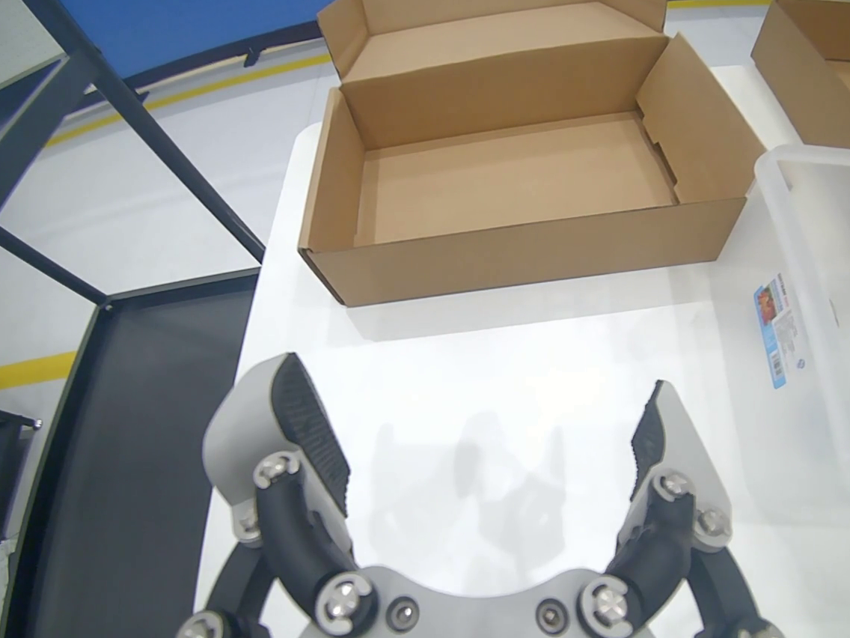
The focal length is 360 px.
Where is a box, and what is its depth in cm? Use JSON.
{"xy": [514, 126], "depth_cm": 35.9}
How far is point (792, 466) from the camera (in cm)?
16.9
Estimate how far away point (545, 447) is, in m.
0.230
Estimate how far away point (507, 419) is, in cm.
24.0
